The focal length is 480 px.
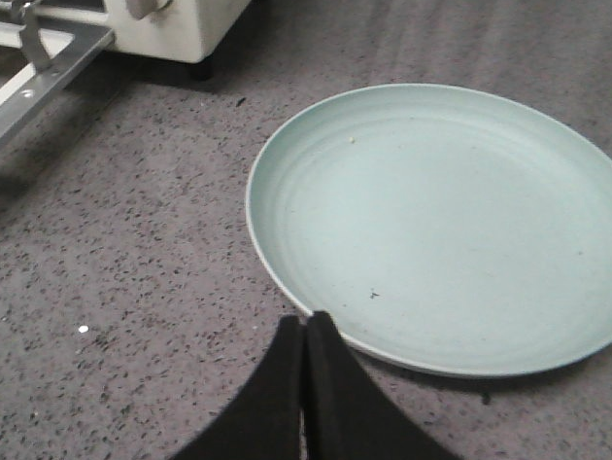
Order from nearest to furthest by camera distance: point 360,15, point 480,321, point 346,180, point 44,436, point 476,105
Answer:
point 44,436 < point 480,321 < point 346,180 < point 476,105 < point 360,15

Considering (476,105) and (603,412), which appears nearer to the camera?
(603,412)

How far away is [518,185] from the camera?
0.284m

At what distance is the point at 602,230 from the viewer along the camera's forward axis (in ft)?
0.830

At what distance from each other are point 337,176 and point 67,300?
0.520ft

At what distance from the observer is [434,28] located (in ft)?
1.389

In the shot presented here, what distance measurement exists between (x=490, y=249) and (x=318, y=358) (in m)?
0.187

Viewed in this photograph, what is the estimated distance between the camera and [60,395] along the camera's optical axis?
199 mm

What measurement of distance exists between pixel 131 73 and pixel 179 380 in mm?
251

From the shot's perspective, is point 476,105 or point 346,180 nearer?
point 346,180

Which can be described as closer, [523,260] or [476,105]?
[523,260]

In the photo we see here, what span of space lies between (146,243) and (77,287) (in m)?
0.039

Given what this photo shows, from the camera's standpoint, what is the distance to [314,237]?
10.04 inches

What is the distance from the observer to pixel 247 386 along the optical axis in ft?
0.269

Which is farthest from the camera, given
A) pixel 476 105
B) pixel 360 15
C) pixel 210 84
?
pixel 360 15

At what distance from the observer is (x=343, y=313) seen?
222mm

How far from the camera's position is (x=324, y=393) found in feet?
0.259

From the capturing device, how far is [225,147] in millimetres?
308

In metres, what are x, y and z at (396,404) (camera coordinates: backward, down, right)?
(-0.199, 0.071, 0.037)

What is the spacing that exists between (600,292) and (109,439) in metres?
0.225

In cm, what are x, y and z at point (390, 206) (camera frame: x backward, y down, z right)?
(-27.1, -1.3, 4.8)

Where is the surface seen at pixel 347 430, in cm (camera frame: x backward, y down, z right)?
(-6.8, 2.8, 0.6)

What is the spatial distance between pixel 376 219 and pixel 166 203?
0.119 meters
